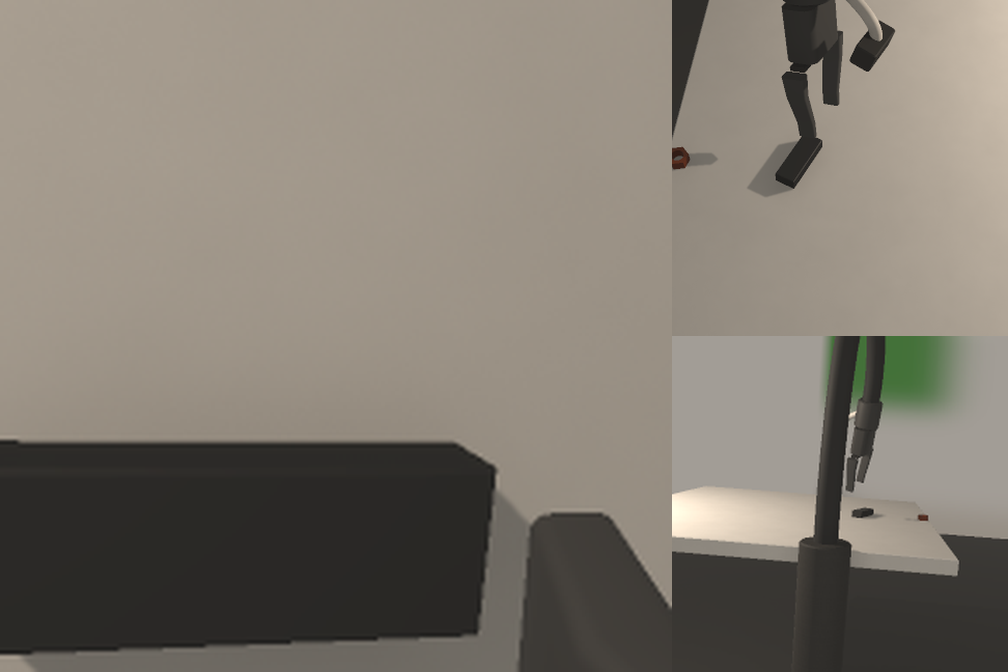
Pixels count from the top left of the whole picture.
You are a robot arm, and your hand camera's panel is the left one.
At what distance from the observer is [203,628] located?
0.625ft

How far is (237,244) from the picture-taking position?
0.201 meters

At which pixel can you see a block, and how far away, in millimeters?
(226, 541), 189 millimeters

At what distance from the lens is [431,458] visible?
204 millimetres

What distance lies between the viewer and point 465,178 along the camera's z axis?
0.691ft

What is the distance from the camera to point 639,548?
0.766ft
